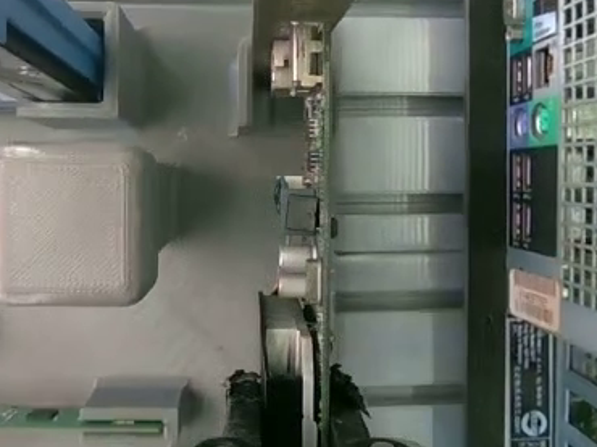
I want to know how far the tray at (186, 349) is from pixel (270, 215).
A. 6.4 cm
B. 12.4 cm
A
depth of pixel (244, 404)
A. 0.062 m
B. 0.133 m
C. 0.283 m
B
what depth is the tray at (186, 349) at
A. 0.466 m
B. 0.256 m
B
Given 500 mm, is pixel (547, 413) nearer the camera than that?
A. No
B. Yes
B
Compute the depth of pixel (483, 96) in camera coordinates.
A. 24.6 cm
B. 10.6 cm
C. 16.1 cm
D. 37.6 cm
A
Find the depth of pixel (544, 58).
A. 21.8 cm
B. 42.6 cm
A
